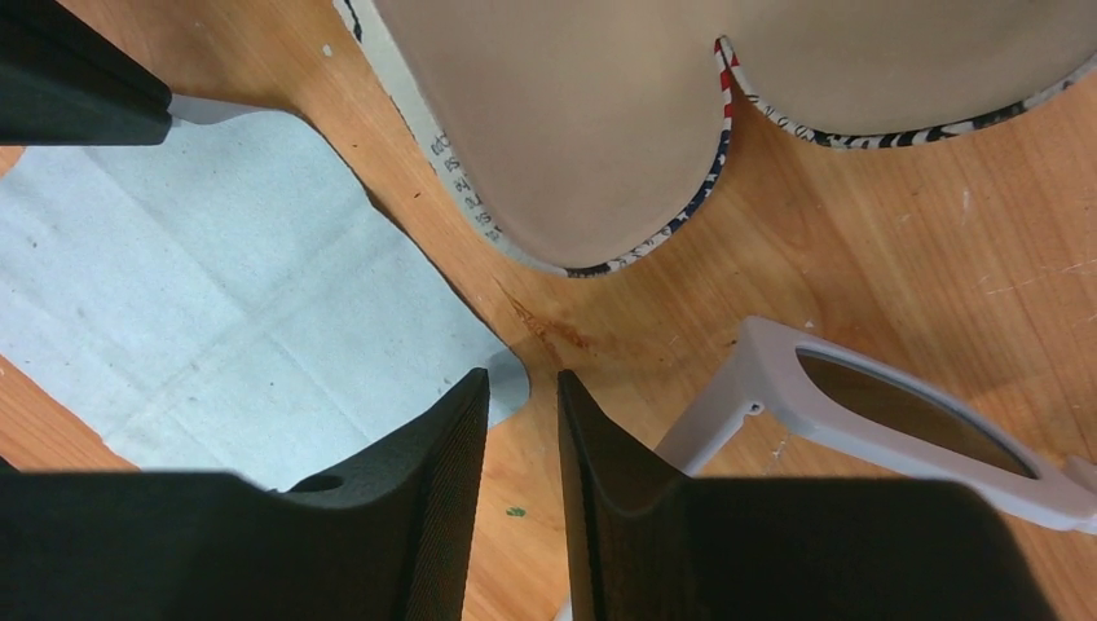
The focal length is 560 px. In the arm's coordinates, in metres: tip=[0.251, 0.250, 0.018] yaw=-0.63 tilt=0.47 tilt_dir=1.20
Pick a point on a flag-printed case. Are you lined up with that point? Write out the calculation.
Flag-printed case: at (582, 130)
Going straight down, the gripper lands at: (523, 374)
Error right in the picture ~ 0.017 m
Error up in the picture ~ 0.067 m
Picture right, in the arm's axes = (cos(yaw), sin(yaw)) = (cos(-0.63), sin(-0.63)) = (0.808, -0.589)
Picture up, in the arm's axes = (-sin(yaw), cos(yaw)) = (0.589, 0.808)
Move = error right * picture right + error up * picture up = 0.017 * (0.808, -0.589) + 0.067 * (0.589, 0.808) = (0.053, 0.044) m
Goal = tip + move = (0.251, 0.250) + (0.053, 0.044) = (0.304, 0.294) m
Length of the move = sqrt(0.053**2 + 0.044**2) = 0.069 m
Lined up (within 0.02 m)? 0.069 >= 0.02, so no
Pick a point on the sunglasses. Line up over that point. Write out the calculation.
Sunglasses: at (776, 375)
Going straight down, the gripper lands at: (523, 374)
Error right in the picture ~ 0.055 m
Error up in the picture ~ 0.024 m
Picture right, in the arm's axes = (cos(yaw), sin(yaw)) = (cos(-0.63), sin(-0.63)) = (0.808, -0.589)
Picture up, in the arm's axes = (-sin(yaw), cos(yaw)) = (0.589, 0.808)
Move = error right * picture right + error up * picture up = 0.055 * (0.808, -0.589) + 0.024 * (0.589, 0.808) = (0.059, -0.013) m
Goal = tip + move = (0.251, 0.250) + (0.059, -0.013) = (0.310, 0.237) m
Length of the move = sqrt(0.059**2 + (-0.013)**2) = 0.060 m
Lined up before the move (within 0.02 m)? 0.060 >= 0.02, so no
